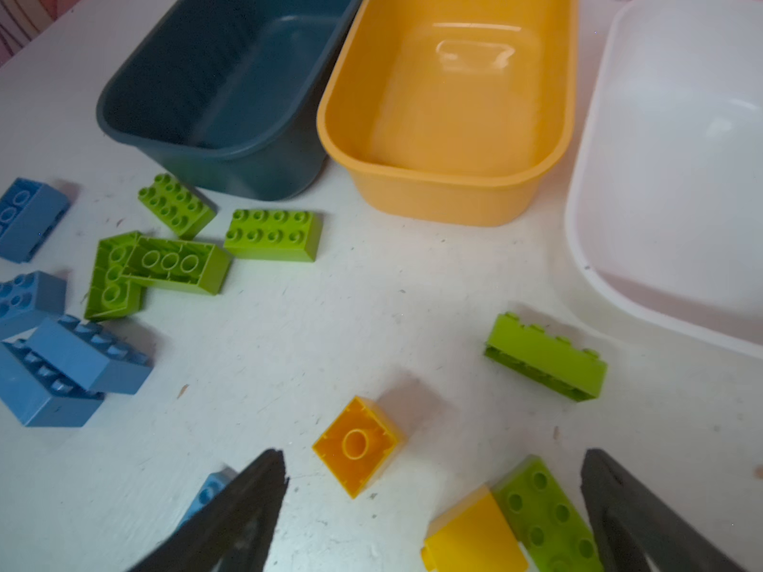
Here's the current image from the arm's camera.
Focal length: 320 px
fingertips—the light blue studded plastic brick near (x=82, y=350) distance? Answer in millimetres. 242
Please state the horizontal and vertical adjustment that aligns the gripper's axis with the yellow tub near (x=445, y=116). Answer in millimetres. right: 19 / up: 85
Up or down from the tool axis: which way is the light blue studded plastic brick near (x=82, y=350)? down
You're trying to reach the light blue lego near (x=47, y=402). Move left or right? left
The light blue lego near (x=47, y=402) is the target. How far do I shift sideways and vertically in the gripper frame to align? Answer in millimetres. left: 226 / down: 57
